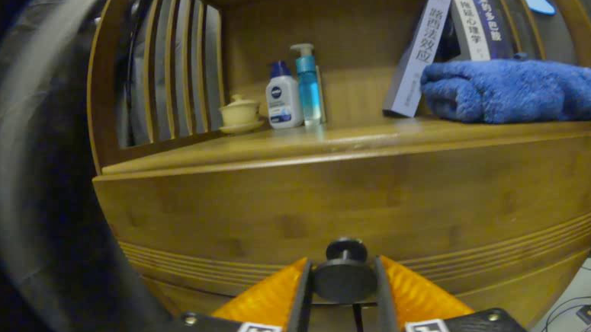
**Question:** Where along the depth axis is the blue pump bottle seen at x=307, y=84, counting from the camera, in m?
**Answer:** 0.42

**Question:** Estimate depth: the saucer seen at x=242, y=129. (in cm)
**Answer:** 44

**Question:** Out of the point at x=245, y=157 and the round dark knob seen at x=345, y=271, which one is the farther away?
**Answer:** point at x=245, y=157

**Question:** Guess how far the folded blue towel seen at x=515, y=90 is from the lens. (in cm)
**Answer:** 12

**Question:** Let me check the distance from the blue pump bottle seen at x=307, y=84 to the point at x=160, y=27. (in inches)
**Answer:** 12

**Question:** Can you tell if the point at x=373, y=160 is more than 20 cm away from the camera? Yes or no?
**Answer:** No.

